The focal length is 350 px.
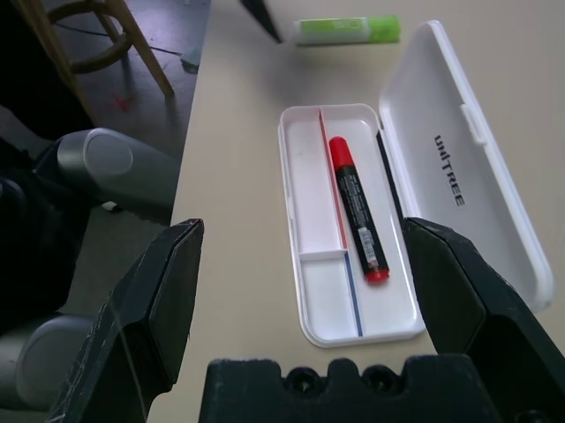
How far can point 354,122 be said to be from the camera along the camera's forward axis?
0.312m

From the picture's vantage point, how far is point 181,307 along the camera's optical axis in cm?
9.6

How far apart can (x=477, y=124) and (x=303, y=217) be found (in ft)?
0.432

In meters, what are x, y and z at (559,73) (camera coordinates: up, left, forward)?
(0.139, -0.287, 0.349)

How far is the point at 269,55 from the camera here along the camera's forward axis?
35.1 cm

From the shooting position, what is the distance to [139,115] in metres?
1.294

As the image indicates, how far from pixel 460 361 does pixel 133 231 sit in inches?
45.20

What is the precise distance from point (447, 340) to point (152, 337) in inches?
2.92

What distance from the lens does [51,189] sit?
40.2cm

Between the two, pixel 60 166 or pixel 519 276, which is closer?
pixel 519 276

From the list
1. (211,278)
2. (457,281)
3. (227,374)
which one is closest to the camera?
(227,374)

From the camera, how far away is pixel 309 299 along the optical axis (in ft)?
0.801

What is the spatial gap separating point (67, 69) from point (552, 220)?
114.3 centimetres

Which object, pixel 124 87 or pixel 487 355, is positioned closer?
pixel 487 355

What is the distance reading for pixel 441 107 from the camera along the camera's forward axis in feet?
0.760

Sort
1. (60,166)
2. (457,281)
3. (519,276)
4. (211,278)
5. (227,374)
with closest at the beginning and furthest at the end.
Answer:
(227,374), (457,281), (519,276), (211,278), (60,166)

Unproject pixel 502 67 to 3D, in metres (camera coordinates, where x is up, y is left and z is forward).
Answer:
(0.147, -0.232, 0.353)

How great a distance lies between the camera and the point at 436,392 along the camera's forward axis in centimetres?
5.7

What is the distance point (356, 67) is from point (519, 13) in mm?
216

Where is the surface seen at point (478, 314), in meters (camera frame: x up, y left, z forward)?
(-0.023, -0.045, 0.078)

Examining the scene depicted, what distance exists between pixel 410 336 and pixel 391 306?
0.074ft

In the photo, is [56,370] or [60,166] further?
[60,166]

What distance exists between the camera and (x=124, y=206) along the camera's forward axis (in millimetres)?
473
